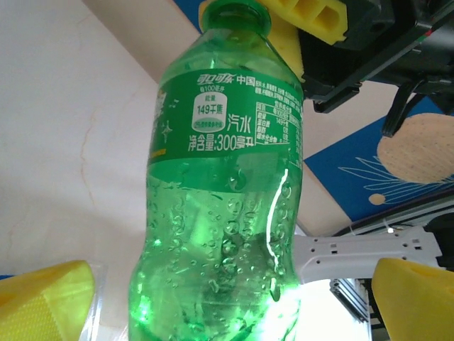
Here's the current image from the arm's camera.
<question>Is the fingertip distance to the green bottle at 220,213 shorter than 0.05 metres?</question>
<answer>Yes</answer>
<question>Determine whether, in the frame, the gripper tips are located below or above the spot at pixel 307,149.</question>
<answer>Below</answer>
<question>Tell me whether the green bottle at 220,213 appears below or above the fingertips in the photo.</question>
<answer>Above</answer>
